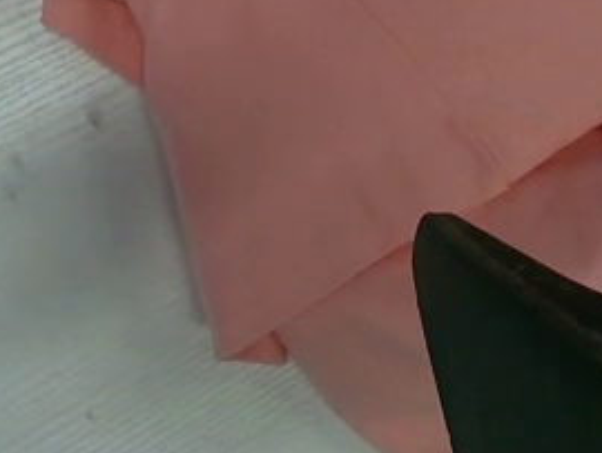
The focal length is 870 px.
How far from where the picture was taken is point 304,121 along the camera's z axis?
11.27 inches

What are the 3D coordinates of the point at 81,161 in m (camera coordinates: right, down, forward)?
(-0.074, -0.022, 0.287)

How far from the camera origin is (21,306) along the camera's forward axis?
291 millimetres

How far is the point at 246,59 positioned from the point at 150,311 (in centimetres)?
9.2

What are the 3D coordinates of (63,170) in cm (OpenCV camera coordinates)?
(-8.0, -1.9, 28.7)

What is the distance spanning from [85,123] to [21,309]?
0.218 ft

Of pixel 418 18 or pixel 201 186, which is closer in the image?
pixel 201 186

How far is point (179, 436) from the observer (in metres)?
0.309

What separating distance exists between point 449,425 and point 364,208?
156mm

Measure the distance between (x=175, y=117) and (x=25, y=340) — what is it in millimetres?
94

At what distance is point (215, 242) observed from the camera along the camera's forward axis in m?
0.278

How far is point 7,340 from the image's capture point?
11.48 inches

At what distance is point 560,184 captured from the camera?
308mm

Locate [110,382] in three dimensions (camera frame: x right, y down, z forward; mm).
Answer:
(-66, 53, 301)

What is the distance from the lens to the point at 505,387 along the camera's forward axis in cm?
11.5

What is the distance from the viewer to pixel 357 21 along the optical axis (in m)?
0.293

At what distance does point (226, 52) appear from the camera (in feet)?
0.902

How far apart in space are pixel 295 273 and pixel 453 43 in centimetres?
9.6

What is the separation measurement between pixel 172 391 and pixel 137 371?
14mm

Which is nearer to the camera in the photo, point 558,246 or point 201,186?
point 201,186
